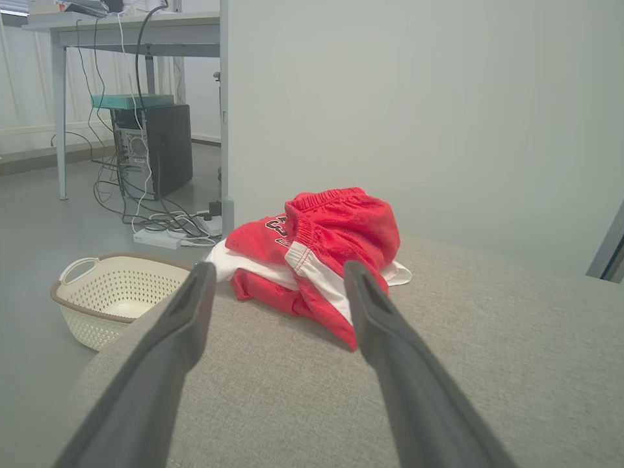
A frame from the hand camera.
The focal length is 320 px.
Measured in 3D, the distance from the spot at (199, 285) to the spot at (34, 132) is 2358 millimeters.
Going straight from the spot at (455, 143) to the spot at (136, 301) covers 861 millimeters.
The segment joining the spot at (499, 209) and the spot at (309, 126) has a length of 477 millimeters.
